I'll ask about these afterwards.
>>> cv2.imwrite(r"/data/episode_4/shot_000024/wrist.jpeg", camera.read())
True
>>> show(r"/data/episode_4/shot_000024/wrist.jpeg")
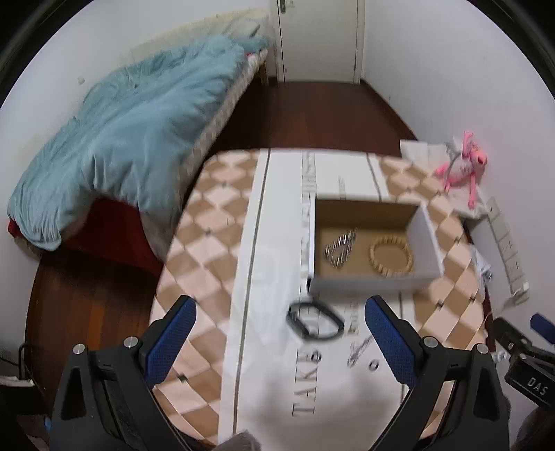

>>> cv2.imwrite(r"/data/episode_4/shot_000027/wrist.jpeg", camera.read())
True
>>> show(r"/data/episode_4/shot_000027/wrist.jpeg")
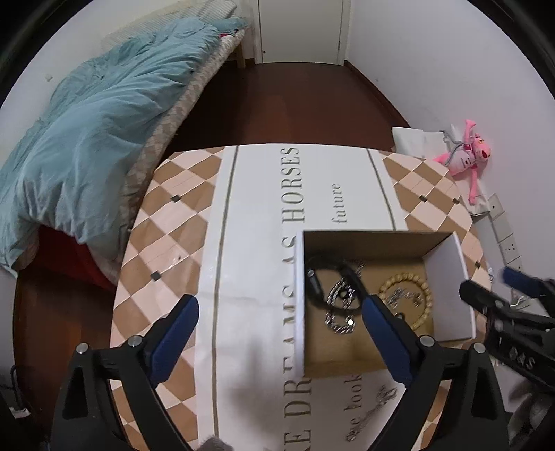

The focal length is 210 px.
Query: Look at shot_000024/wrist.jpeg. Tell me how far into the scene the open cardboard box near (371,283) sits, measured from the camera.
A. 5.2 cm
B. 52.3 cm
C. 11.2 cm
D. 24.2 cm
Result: D
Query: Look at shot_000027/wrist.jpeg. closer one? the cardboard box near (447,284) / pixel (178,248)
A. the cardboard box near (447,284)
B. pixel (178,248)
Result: A
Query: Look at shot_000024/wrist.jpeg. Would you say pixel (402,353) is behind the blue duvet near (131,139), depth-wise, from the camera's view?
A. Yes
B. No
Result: B
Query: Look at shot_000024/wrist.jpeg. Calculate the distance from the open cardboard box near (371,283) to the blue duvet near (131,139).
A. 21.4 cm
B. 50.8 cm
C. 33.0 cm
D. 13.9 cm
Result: B
